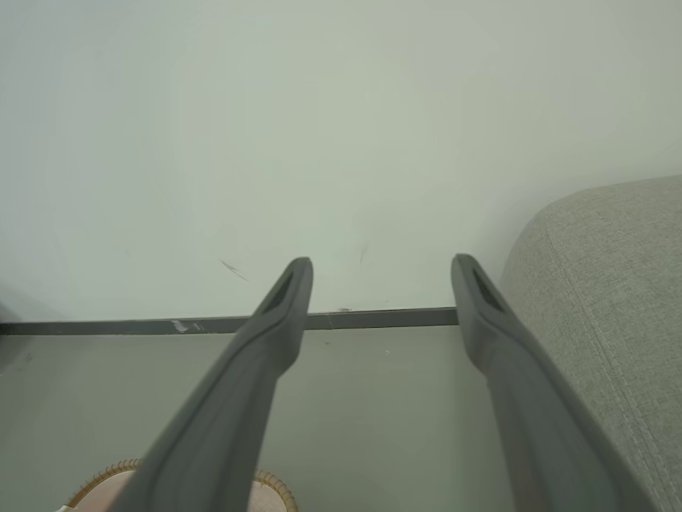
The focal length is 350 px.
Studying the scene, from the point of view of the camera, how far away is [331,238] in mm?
569

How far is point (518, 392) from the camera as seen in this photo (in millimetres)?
65

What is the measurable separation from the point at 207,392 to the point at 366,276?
1.787 ft

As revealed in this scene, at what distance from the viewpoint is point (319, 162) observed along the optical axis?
0.486 m

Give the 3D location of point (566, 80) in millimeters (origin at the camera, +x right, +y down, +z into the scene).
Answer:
(246, -192, 362)

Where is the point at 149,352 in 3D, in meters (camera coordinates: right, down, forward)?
(-0.411, 0.208, 0.781)

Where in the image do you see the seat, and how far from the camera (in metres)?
(675, 306), 0.196 metres

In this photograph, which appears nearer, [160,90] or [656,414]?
[656,414]

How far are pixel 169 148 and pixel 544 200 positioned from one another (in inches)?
20.86

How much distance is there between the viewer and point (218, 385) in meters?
0.071

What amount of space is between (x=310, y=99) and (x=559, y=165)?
12.70 inches

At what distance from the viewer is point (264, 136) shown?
47.8 centimetres

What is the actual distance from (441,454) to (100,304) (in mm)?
758

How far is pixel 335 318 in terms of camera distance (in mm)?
690

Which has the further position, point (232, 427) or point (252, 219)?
point (252, 219)

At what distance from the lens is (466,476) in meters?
0.451

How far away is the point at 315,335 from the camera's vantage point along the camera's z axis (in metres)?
0.711

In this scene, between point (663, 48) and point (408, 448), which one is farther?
point (408, 448)
